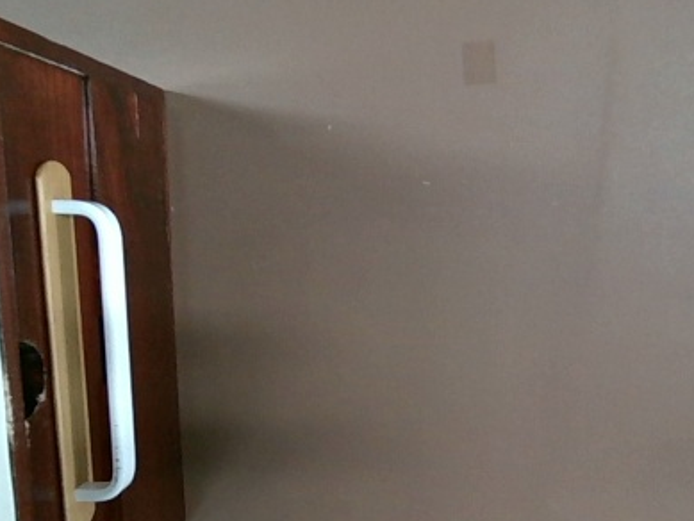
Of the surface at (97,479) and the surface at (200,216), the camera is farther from the surface at (200,216).
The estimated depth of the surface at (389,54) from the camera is 20.0 inches.
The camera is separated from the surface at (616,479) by 20.0 inches.
